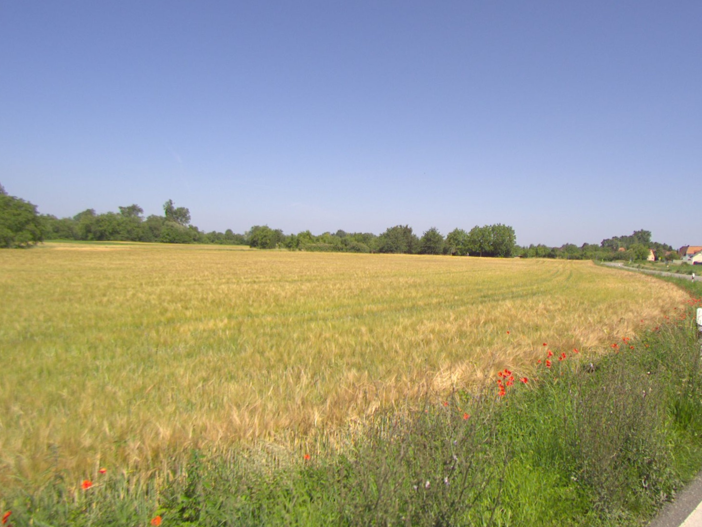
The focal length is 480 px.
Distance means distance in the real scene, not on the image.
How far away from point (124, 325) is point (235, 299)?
429cm

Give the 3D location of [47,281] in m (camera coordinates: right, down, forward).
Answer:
(-12.78, 0.72, 21.07)

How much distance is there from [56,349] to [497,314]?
9668mm

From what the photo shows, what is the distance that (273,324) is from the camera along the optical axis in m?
11.5

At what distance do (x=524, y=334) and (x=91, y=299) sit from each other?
12617mm

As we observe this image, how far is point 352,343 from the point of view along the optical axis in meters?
8.56

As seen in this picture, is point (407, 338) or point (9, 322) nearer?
point (407, 338)

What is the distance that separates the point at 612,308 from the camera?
14052 mm

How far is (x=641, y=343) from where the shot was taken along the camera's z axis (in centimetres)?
870

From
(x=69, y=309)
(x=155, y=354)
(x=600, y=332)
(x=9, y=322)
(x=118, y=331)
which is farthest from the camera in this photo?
(x=69, y=309)

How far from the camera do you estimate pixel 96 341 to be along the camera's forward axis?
9.12 meters

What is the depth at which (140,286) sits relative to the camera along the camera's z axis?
19.1 metres

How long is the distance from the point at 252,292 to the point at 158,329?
21.4ft

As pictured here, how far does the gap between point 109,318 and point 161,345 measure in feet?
11.2

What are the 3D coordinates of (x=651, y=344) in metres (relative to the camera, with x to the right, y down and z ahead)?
(5.83, 1.49, 8.95)

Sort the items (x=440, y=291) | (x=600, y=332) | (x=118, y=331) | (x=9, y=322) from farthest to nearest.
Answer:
(x=440, y=291)
(x=9, y=322)
(x=118, y=331)
(x=600, y=332)

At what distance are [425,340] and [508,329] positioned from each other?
257cm

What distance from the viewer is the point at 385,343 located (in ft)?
28.2

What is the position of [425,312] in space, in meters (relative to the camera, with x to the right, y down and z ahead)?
(2.06, 1.28, 13.06)

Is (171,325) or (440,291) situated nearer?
(171,325)

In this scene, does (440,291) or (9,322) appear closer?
(9,322)

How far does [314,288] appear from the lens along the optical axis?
19.4m

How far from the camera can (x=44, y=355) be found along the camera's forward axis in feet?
26.6
